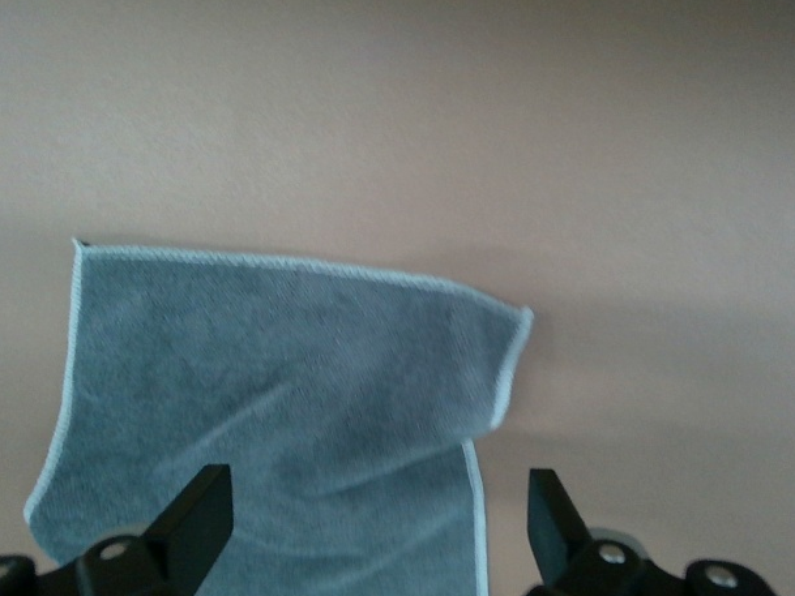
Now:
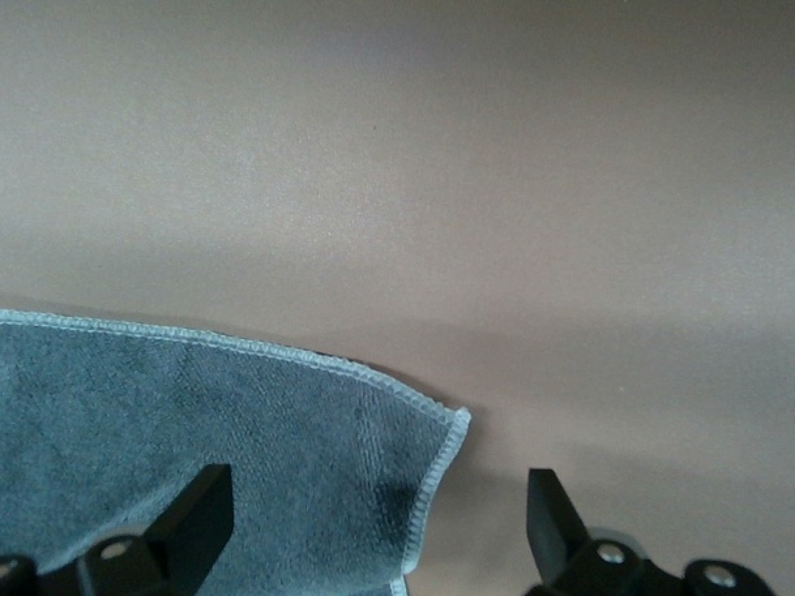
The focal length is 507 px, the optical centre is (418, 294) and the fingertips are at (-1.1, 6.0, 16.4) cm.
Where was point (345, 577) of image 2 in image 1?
[448, 433]
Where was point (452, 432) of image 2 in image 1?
[522, 326]
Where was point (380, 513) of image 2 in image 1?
[476, 384]
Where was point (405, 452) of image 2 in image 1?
[488, 342]
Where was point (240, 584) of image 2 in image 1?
[352, 455]
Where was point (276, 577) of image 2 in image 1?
[385, 443]
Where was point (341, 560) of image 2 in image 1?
[445, 421]
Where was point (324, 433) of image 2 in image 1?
[414, 335]
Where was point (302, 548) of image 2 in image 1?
[406, 420]
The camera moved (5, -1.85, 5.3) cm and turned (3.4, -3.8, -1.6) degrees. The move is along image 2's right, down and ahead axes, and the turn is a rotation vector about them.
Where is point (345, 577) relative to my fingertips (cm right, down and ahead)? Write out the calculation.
Same point in image 1: (448, 433)
Lens distortion: small
Without the rotation = (448, 433) rotated by (-3.4, 3.8, 1.6) degrees = (478, 468)
Shift in x = 478 - 345 = 133 px
Pixels from centre = 478 - 418 = 60 px
Depth = (focal length * move right - pixels from centre * move ahead) / shift = (507 * 5 - 60 * 5.3) / 133 = (2535 - 318) / 133 = 2217 / 133 = 16.7 cm
Right of the camera = (x - centre x) * depth / focal length = (345 - 418) * 16.7 / 507 = -2.4 cm
Down from the camera = (y - centre y) * depth / focal length = (577 - 294) * 16.7 / 507 = 9.3 cm
Offset = (right, down, depth) - fingertips = (-2.4, 9.3, 16.7) - (-1.1, 6.0, 16.4) = (-1.3, 3.3, 0.3) cm
Between the fingers? no
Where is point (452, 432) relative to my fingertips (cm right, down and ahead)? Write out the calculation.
Same point in image 1: (522, 326)
Lens distortion: small
Without the rotation = (522, 326) rotated by (-3.4, 3.8, 1.6) degrees = (557, 361)
Shift in x = 557 - 452 = 105 px
Pixels from centre = 557 - 418 = 139 px
Depth = (focal length * move right - pixels from centre * move ahead) / shift = (507 * 5 - 139 * 5.3) / 105 = (2535 - 736.7) / 105 = 1798.3 / 105 = 17.1 cm
Right of the camera = (x - centre x) * depth / focal length = (452 - 418) * 17.1 / 507 = 1.1 cm
Down from the camera = (y - centre y) * depth / focal length = (432 - 294) * 17.1 / 507 = 4.7 cm
Offset = (right, down, depth) - fingertips = (1.1, 4.7, 17.1) - (-1.1, 6.0, 16.4) = (2.2, -1.3, 0.7) cm
Between the fingers? maybe
